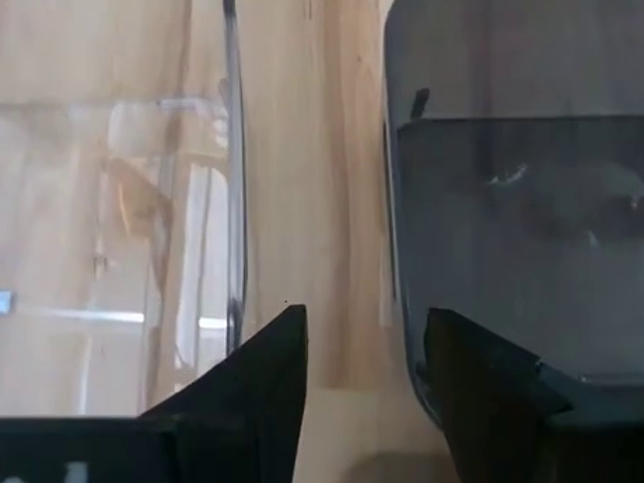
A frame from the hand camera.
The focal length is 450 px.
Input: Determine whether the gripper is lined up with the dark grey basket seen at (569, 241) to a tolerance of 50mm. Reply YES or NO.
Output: NO
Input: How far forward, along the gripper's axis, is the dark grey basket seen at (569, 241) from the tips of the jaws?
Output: About 90mm
